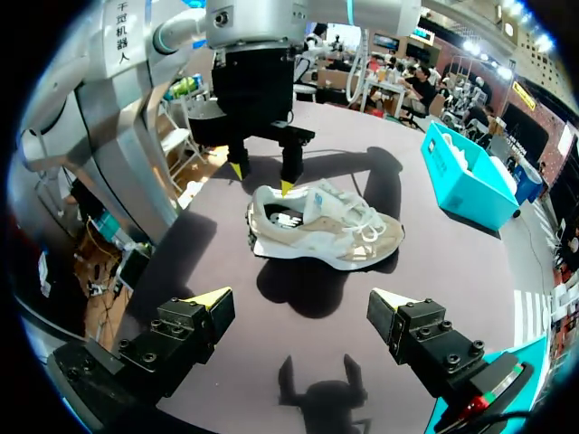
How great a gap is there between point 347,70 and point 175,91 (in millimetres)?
2220

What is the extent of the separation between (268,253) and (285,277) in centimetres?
5.1

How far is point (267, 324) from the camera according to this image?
272 mm

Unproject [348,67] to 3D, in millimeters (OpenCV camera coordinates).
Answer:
(670, -2227, 2005)

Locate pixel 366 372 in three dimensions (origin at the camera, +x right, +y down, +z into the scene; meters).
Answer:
(0.104, 0.242, 0.222)

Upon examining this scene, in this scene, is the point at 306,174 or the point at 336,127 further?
the point at 336,127

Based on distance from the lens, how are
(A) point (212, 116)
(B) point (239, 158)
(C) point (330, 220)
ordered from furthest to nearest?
(C) point (330, 220)
(B) point (239, 158)
(A) point (212, 116)

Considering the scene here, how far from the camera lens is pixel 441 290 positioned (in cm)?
30.3

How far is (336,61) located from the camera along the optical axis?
1.951 metres

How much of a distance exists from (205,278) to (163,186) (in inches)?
20.02

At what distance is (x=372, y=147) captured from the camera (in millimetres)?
606

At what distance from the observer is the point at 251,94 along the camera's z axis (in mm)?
136

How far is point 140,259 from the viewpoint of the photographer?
2.370 feet

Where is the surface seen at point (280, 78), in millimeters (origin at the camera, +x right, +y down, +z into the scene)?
(-20, -134, 140)

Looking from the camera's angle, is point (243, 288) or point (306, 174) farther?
point (306, 174)

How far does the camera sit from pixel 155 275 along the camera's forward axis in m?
0.298

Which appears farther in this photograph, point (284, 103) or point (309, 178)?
point (309, 178)

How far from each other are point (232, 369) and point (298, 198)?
31.2 centimetres

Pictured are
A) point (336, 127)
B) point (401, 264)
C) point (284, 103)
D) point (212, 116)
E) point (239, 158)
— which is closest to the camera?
point (212, 116)

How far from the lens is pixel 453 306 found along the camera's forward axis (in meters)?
0.280

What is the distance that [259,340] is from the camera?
0.834 ft

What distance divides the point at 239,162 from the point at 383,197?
14.14 inches

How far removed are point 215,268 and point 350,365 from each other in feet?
0.958
